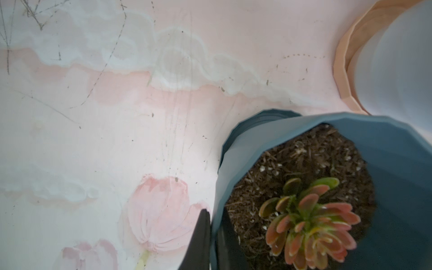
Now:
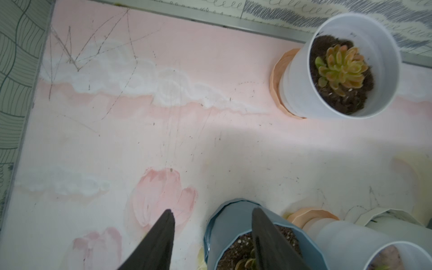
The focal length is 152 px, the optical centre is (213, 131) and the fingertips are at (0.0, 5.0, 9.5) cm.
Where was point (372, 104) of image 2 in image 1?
out of view
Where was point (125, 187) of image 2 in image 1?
[118, 196]
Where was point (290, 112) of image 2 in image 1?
[364, 109]
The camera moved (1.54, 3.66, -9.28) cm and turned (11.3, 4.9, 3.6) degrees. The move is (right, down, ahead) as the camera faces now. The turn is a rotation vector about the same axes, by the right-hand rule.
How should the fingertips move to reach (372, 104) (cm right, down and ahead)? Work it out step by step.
Same point in image 1: out of view, so can't triangulate
Estimated depth ~ 20.8 cm
Right of the camera ~ 21.9 cm
Down from the camera ~ -3.5 cm
From the fingertips = (right, down, depth) - fingertips = (21.9, -3.5, 20.8) - (0.0, 5.0, 9.5) = (21.9, -8.5, 11.3) cm
Between the fingers? no
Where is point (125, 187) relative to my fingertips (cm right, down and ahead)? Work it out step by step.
Same point in image 1: (118, 196)
Lens distortion: small
Without the rotation = (118, 196) rotated by (-11.3, -4.9, -3.6) degrees = (91, 249)
Disparity in y = 249 - 187 = 62 px
Pixels from centre = 249 - 131 = 118 px
Depth = (focal length * move down - pixels from centre * move ahead) / disparity = (152 * 3.66 - 118 * (-9.28)) / 62 = (556.32 - (-1095.04)) / 62 = 1651.36 / 62 = 26.6 cm
Right of the camera ~ -15.4 cm
Down from the camera ~ 9.2 cm
From the fingertips = (right, down, depth) - fingertips = (-15.4, 9.2, 26.6) - (0.0, 5.0, 9.5) = (-15.4, 4.2, 17.1) cm
Between the fingers? no
